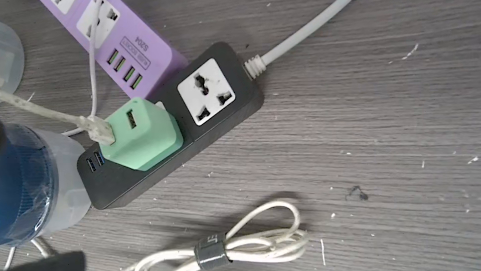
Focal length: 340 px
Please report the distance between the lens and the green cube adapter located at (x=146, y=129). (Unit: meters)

From the viewpoint of this photo, the green cube adapter located at (x=146, y=129) is 0.203 meters away.

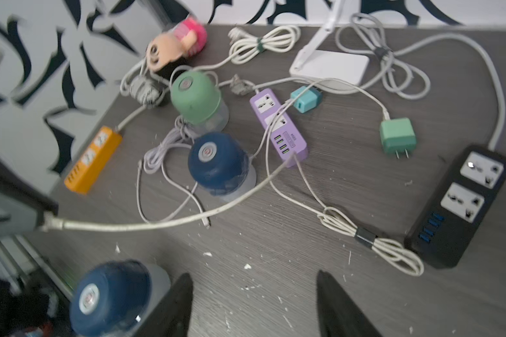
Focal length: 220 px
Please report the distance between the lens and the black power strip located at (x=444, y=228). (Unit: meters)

From the viewpoint of this photo, the black power strip located at (x=444, y=228) is 0.260 meters away.

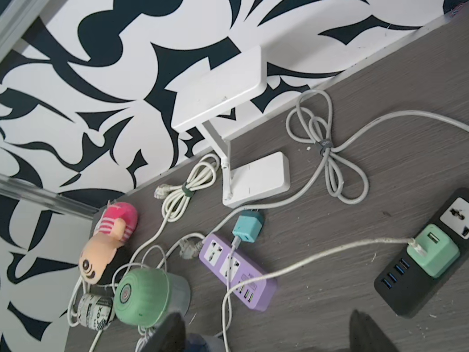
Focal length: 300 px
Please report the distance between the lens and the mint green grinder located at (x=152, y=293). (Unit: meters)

From the viewpoint of this photo, the mint green grinder located at (x=152, y=293) is 0.495 meters away.

